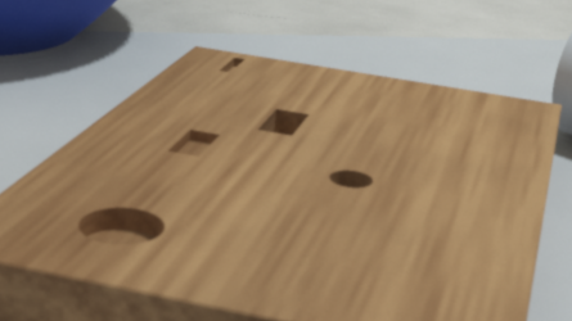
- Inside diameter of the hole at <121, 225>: 2.1 cm
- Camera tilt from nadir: 68°
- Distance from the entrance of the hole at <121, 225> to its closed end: 0.6 cm
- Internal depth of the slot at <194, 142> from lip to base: 0.3 cm
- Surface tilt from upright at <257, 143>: 90°
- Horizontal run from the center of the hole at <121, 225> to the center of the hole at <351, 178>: 7.1 cm
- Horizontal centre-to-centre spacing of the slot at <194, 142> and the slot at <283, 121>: 3.5 cm
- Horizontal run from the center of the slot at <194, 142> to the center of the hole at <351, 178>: 4.9 cm
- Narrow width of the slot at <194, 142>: 0.9 cm
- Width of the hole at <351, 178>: 1.2 cm
